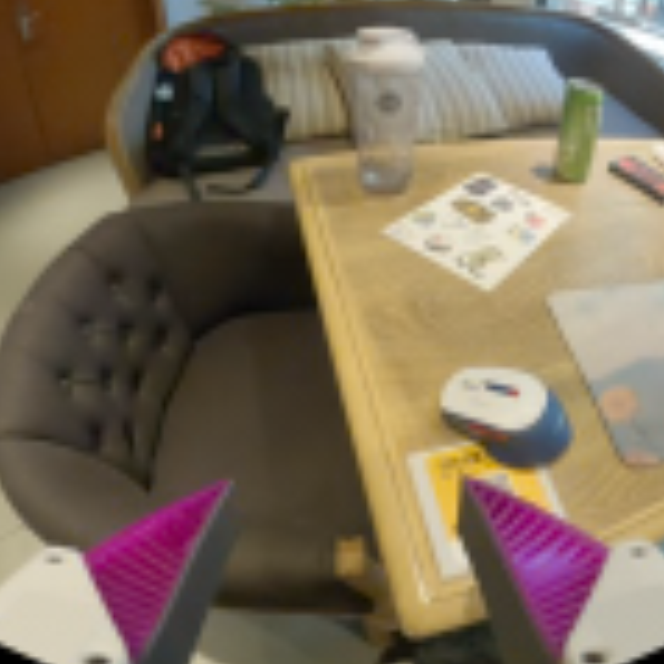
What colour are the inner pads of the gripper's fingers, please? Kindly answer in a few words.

Bright magenta-purple

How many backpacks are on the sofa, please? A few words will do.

One backpack

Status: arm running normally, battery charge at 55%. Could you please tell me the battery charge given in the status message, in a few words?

55%

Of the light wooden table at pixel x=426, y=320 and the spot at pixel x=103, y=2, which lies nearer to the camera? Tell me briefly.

I'd say the light wooden table at pixel x=426, y=320.

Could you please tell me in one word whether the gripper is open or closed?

Open

